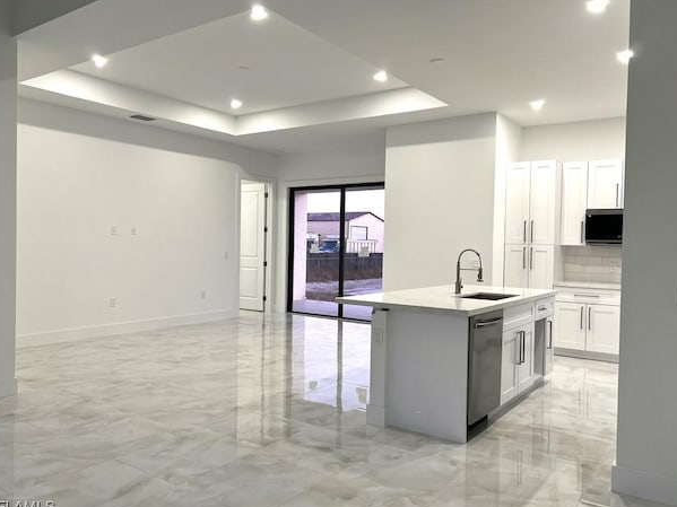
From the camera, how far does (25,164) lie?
20.0 ft

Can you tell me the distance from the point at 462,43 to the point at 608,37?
110 cm

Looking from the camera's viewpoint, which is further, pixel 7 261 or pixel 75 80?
pixel 75 80

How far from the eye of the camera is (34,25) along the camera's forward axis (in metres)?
3.99

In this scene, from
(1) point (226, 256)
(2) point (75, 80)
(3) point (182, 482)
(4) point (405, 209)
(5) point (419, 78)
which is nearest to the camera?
(3) point (182, 482)

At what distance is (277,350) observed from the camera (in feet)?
20.4

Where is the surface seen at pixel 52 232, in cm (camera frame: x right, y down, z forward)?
(-341, -26, 636)

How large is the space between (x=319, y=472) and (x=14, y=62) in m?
3.86

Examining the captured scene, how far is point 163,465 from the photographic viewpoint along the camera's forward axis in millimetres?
2963

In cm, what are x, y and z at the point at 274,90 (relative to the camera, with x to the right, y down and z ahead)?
(-79, -199, 658)

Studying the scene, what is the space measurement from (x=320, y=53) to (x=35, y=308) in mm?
4345

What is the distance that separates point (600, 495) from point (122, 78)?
611 cm

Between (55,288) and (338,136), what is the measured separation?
14.0ft

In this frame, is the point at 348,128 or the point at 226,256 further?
the point at 226,256

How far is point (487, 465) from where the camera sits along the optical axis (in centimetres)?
308

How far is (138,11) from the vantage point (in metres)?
3.69

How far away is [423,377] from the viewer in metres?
3.59

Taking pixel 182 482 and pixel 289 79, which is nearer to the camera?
pixel 182 482

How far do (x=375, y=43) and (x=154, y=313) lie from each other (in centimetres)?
510

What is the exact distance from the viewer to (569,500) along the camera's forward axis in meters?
2.69

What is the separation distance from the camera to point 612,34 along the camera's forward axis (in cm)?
408

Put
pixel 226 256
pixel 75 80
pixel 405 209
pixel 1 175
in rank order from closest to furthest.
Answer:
pixel 1 175 → pixel 75 80 → pixel 405 209 → pixel 226 256

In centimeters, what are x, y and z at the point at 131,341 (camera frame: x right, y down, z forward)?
(-254, 108, 657)
